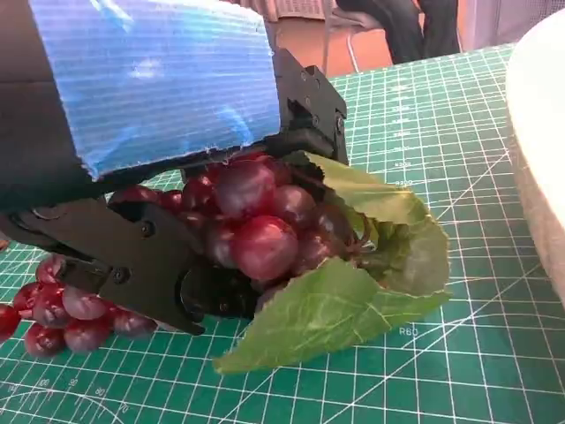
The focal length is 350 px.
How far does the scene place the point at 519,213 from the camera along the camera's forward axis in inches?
5.65

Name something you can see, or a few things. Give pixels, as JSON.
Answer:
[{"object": "grapes", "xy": [256, 221]}]

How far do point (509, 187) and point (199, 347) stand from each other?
0.153m

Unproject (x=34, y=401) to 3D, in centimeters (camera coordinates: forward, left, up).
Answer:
(14.3, 10.3, -7.8)

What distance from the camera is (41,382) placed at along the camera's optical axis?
0.149 metres

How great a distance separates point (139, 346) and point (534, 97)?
17.3cm

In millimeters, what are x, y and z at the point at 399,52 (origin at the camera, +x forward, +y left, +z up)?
(1402, -482, 659)

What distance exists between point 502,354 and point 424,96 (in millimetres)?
177

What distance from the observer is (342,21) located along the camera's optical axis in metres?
1.663

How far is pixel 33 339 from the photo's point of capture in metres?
0.148

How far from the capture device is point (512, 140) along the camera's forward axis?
9.9 centimetres

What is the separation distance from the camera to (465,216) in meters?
0.150

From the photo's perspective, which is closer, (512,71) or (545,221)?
(545,221)

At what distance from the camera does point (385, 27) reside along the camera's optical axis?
4.609ft

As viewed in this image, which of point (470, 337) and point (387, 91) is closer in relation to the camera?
point (470, 337)

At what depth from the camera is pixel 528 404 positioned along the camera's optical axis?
9.6 cm

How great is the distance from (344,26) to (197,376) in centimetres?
186.2

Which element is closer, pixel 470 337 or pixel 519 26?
pixel 470 337
